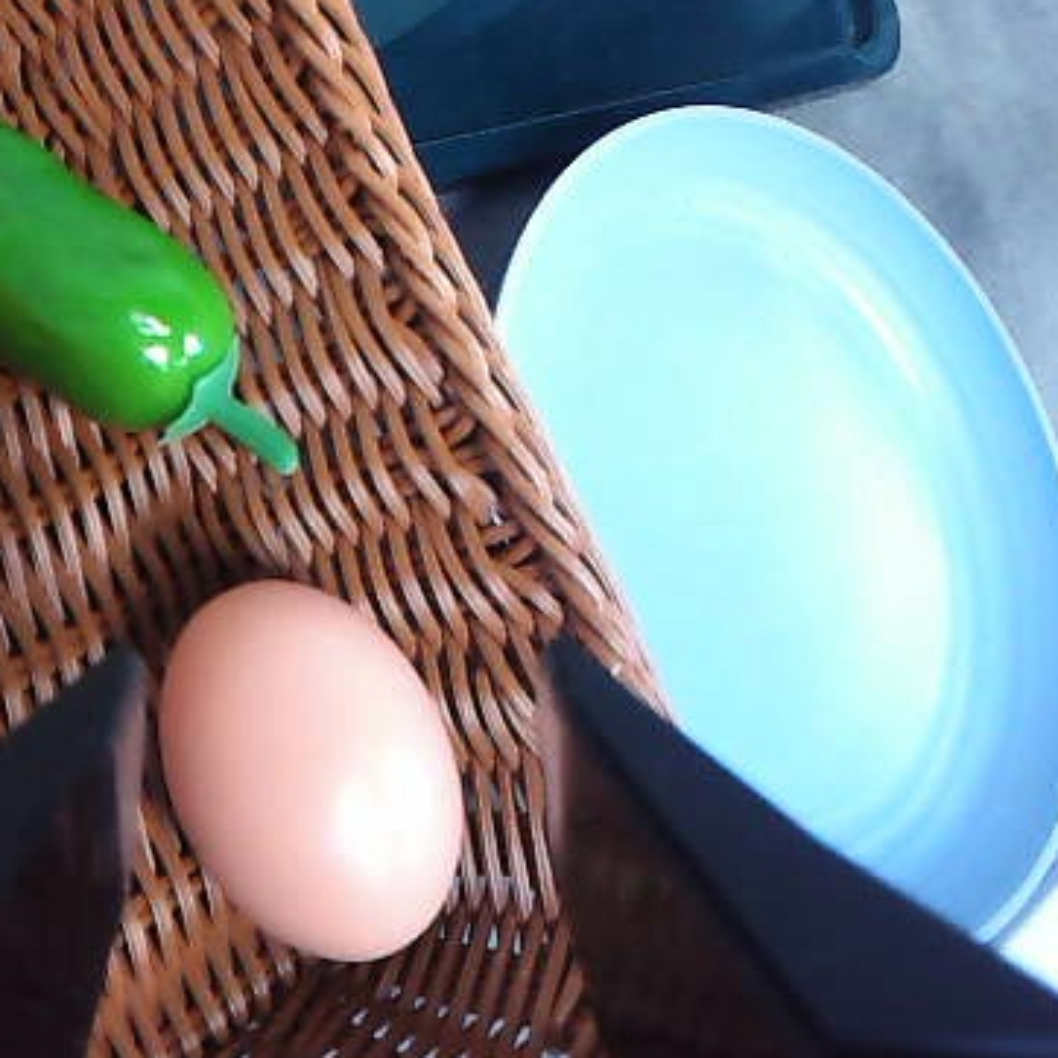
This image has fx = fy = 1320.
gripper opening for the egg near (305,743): 1.7 in
